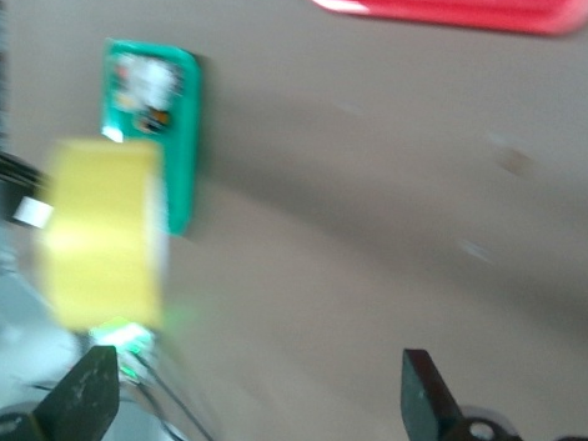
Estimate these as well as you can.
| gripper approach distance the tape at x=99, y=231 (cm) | 12.3 |
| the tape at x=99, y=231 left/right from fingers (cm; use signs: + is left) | 10.4 |
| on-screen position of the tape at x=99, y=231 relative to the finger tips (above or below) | above |
